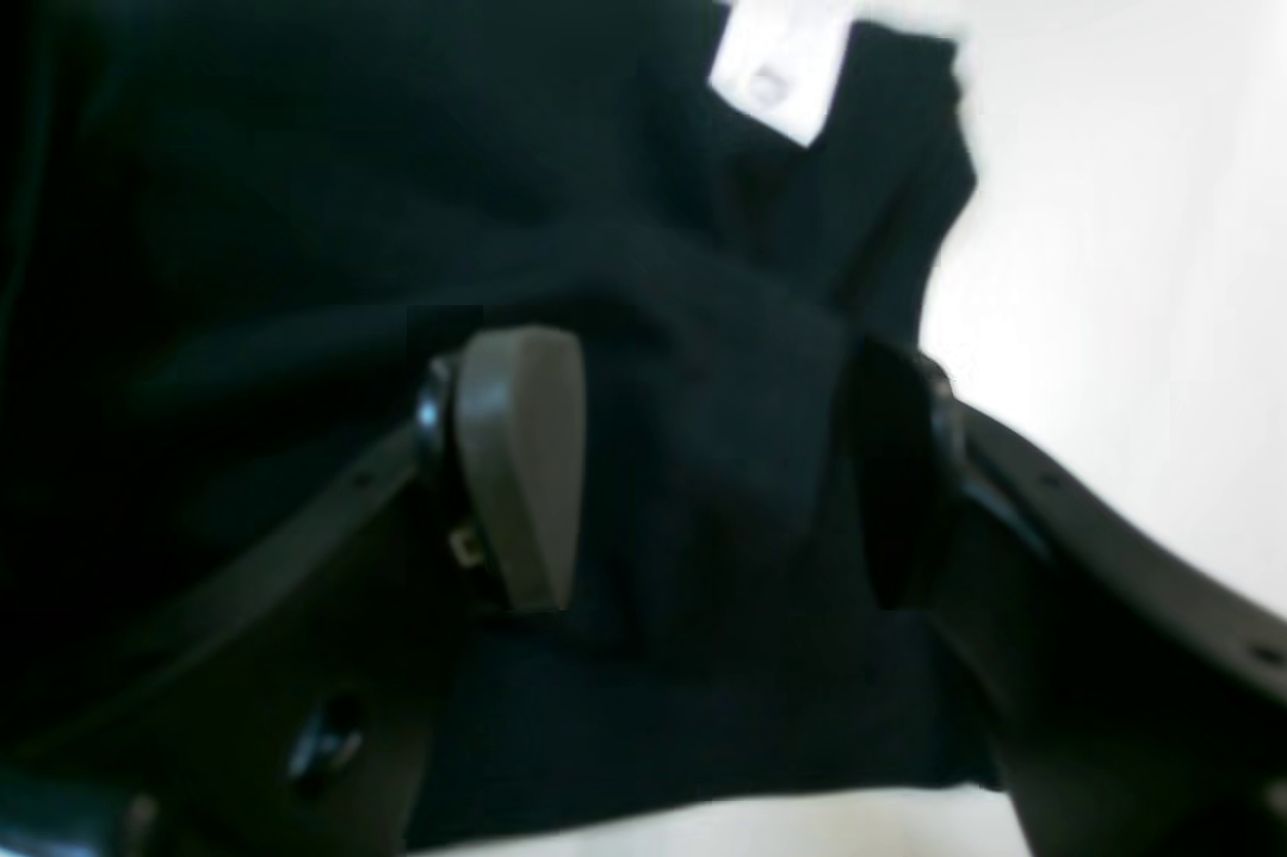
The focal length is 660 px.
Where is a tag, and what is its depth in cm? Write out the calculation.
Pixel: (783, 64)
Opposite edges: (721, 42), (839, 75)
Size in pixels = √((839 − 721)² + (75 − 42)²) = 123 px
True size ≈ 3.8 cm
Depth = focal length × true size / size in pixels = 660 × 3.8 / 123 = 20.4 cm
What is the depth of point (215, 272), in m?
0.17
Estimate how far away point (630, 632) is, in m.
0.19
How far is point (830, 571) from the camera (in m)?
0.19
